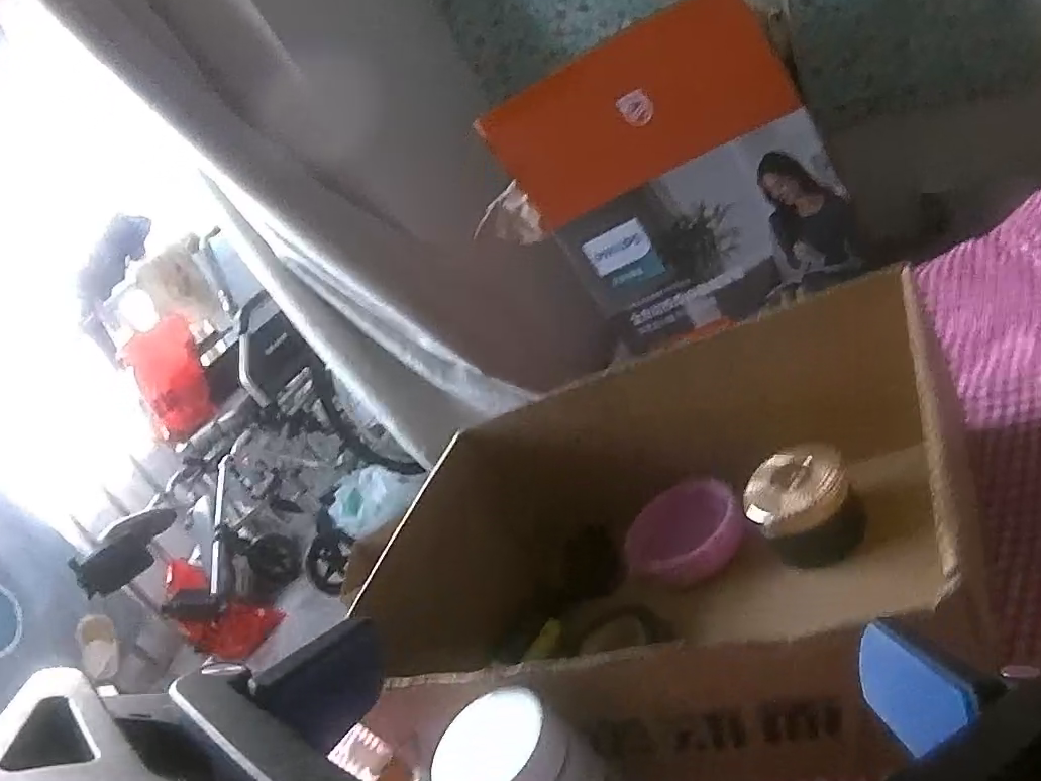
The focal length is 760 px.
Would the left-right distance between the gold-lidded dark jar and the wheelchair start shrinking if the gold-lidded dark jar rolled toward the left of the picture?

yes

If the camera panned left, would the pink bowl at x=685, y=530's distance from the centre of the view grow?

yes

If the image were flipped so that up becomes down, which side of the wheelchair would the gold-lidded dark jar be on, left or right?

right

